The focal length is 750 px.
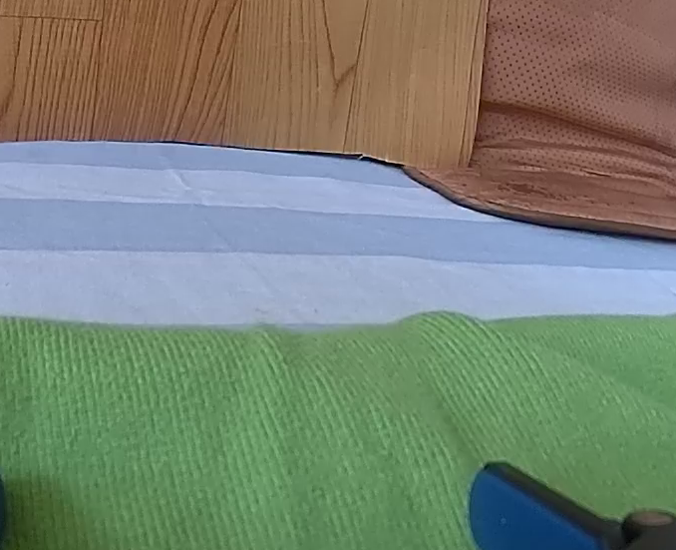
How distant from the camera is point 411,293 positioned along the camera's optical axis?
0.36 meters

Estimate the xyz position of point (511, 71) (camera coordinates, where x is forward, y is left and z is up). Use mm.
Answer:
(572, -140, 160)

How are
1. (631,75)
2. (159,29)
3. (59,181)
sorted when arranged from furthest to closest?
(631,75) > (159,29) > (59,181)

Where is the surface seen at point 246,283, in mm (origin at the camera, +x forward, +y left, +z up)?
(327, 40, -4)

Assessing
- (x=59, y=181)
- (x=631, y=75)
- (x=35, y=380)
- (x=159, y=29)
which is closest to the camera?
(x=35, y=380)

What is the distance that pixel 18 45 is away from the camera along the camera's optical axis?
16.59 inches

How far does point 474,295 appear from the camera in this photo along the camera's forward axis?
0.37 meters

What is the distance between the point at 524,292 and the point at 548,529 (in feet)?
0.93

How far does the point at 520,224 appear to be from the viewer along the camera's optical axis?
49.2cm

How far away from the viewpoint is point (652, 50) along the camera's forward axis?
0.63 meters

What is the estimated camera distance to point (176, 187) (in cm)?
41.4

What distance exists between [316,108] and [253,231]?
0.579 feet

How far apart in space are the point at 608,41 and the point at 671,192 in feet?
0.52

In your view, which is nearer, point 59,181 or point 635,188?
point 59,181

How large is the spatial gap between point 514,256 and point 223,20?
9.43 inches

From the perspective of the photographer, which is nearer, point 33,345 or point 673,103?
point 33,345

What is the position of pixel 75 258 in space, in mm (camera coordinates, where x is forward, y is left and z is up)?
(313, 114, 8)

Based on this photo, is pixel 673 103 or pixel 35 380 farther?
pixel 673 103

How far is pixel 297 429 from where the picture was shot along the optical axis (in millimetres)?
163

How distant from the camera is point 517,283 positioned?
1.303 feet

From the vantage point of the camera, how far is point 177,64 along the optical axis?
1.551ft

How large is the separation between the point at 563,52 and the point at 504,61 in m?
0.06

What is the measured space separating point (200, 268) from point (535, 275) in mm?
193
